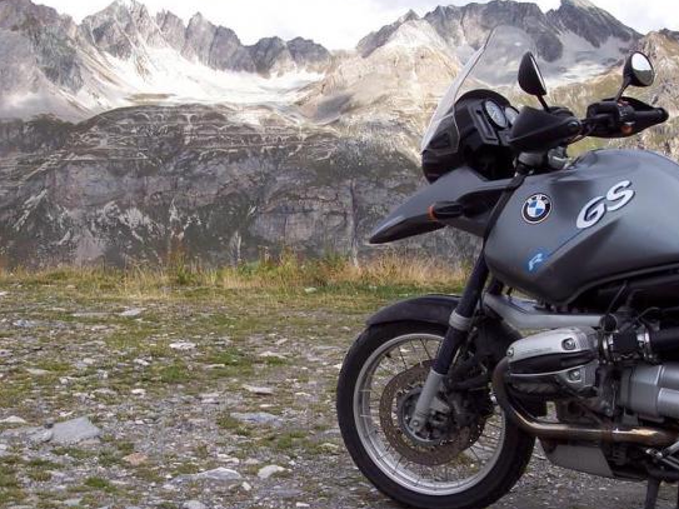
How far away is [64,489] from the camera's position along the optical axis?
4.29 m

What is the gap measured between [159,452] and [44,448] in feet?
2.16

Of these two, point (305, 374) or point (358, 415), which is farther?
point (305, 374)

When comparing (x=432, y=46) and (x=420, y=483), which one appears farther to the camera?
(x=432, y=46)

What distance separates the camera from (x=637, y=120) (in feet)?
13.2

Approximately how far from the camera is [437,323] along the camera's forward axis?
443 cm

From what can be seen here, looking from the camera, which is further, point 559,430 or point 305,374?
point 305,374

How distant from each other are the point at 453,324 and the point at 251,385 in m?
2.80

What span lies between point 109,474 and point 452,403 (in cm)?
184

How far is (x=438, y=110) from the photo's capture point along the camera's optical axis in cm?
464

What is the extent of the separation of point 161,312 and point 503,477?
6.36 m

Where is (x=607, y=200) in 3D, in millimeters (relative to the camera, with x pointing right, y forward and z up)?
(1127, 3786, 227)

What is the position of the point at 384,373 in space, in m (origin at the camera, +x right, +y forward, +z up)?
(0.24, 4.73, -0.64)

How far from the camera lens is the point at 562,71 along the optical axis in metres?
4.96

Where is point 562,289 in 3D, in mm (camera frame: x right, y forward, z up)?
(954, 3840, -151)

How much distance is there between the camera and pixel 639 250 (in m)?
3.66

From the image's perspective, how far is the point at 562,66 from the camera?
513cm

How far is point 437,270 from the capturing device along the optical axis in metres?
13.7

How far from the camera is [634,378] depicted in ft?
12.0

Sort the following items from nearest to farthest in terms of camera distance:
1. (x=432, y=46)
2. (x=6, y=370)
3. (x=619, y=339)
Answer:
1. (x=619, y=339)
2. (x=6, y=370)
3. (x=432, y=46)

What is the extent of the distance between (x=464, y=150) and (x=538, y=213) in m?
0.59

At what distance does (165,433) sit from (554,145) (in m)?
2.98

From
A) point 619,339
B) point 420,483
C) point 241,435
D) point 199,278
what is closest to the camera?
point 619,339
